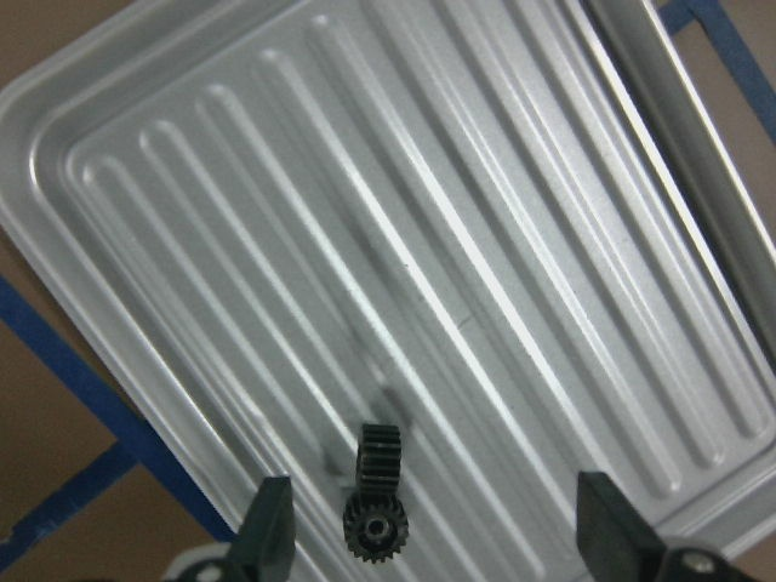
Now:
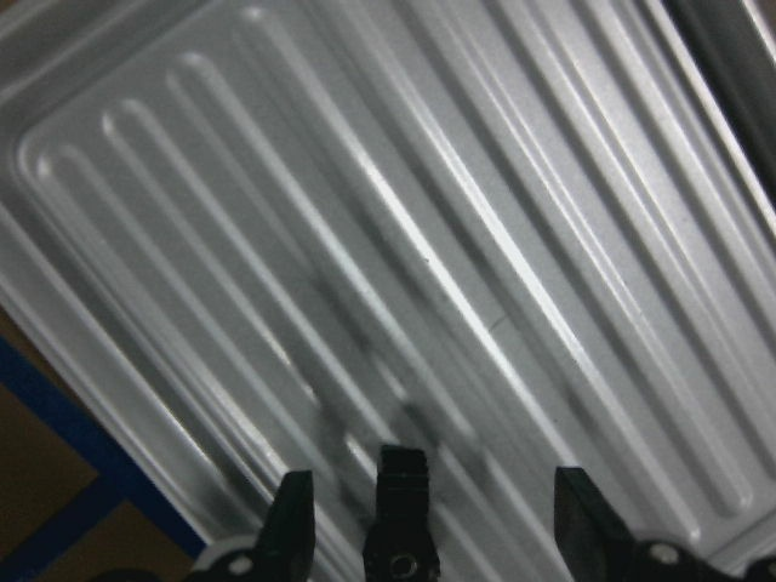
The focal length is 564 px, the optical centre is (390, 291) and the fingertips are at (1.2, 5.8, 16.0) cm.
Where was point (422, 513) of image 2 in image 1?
[394, 479]
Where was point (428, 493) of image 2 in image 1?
[400, 465]
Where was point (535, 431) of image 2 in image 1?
[494, 415]
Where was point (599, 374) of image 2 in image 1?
[550, 368]
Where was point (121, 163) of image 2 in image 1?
[153, 173]
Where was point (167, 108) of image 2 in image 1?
[194, 129]
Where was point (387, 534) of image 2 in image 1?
[364, 500]
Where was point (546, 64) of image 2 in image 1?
[511, 106]
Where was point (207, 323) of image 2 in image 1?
[219, 311]
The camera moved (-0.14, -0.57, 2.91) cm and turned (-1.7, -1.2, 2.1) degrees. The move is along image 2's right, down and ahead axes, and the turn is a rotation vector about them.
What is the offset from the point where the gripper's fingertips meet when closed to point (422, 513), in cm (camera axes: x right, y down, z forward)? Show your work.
In image 1: (394, 479)
Lens distortion: small
With the camera's turn undone = (394, 479) rotated by (1.7, 1.2, -2.1) degrees = (412, 460)
Shift in y = 460 - 513 = -53 px
Pixels from centre = 460 - 291 = 169 px
Depth = (focal length * move down - pixels from centre * move ahead) / shift = (564 * (-0.57) - 169 * 2.91) / (-53) = (-321.48 - 491.79) / (-53) = -813.27 / (-53) = 15.3 cm
Right of the camera = (x - centre x) * depth / focal length = (422 - 390) * 15.3 / 564 = 0.9 cm
Down from the camera = (y - centre y) * depth / focal length = (513 - 291) * 15.3 / 564 = 6.0 cm
Offset = (right, down, depth) - fingertips = (0.9, 6.0, 15.3) - (1.2, 5.8, 16.0) = (-0.3, 0.2, -0.7) cm
Would closing now pinch that exact spot? yes
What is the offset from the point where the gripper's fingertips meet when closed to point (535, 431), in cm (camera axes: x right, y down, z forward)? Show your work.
In image 1: (494, 415)
Lens distortion: small
With the camera's turn undone = (494, 415) rotated by (1.7, 1.2, -2.1) degrees = (510, 394)
Shift in y = 394 - 431 = -37 px
Pixels from centre = 394 - 291 = 103 px
Depth = (focal length * move down - pixels from centre * move ahead) / shift = (564 * (-0.57) - 103 * 2.91) / (-37) = (-321.48 - 299.73) / (-37) = -621.21 / (-37) = 16.8 cm
Right of the camera = (x - centre x) * depth / focal length = (535 - 390) * 16.8 / 564 = 4.3 cm
Down from the camera = (y - centre y) * depth / focal length = (431 - 291) * 16.8 / 564 = 4.2 cm
Offset = (right, down, depth) - fingertips = (4.3, 4.2, 16.8) - (1.2, 5.8, 16.0) = (3.1, -1.6, 0.8) cm
Would closing now pinch that exact spot? maybe
